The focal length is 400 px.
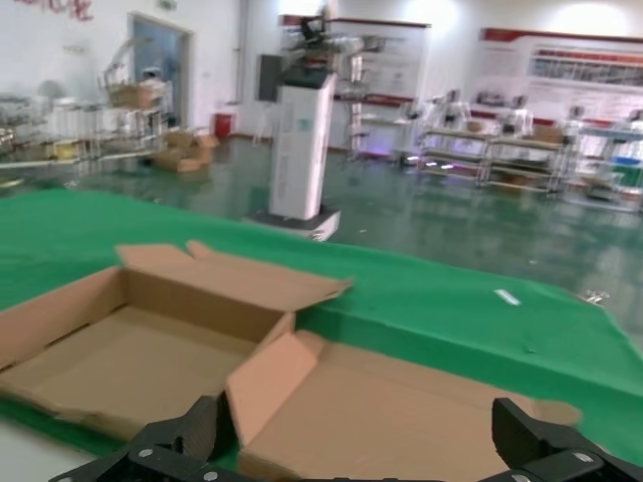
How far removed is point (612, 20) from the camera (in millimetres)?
5247

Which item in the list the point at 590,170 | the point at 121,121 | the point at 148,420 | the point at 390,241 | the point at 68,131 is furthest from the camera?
the point at 590,170

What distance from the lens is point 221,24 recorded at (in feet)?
19.862

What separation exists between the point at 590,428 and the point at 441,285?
1.006ft

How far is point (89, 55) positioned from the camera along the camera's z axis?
456.0 cm

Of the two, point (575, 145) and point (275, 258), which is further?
point (575, 145)

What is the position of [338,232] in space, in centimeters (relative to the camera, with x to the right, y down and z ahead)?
(12.0, -9.1, 327.6)

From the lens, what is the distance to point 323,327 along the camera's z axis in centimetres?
50.2

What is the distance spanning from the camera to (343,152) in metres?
5.891

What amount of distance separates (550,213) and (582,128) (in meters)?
1.537

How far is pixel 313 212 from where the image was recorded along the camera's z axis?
2690 millimetres

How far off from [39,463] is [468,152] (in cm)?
622.7

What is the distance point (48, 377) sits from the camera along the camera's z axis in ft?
1.220

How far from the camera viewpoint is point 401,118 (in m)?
6.117

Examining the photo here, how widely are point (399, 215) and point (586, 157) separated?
3158mm

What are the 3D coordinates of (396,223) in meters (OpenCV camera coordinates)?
(0.677, -0.187, 3.676)

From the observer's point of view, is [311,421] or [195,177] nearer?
[311,421]
